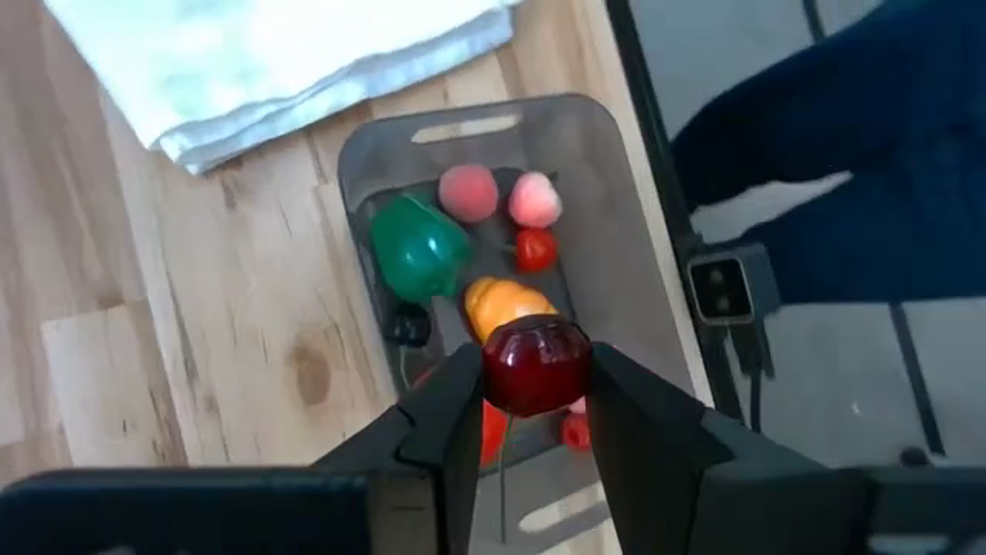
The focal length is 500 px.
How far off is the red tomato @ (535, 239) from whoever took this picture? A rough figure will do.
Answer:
29 cm.
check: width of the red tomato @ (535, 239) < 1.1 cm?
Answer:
No.
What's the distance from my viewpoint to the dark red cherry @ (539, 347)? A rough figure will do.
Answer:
10 cm.
